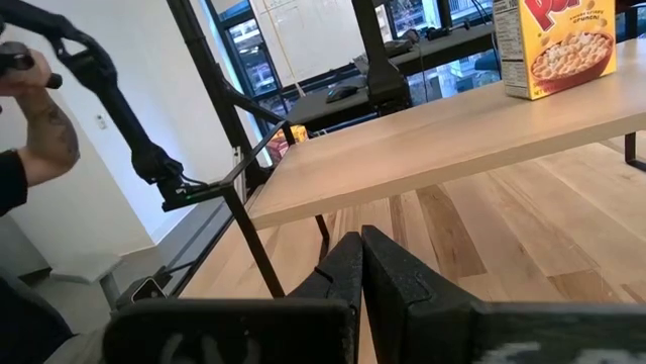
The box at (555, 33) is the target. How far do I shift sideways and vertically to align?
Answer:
Right: 6.6 inches / up: 3.0 inches
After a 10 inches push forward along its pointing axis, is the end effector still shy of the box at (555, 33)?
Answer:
No
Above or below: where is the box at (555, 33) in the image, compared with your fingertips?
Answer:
Above
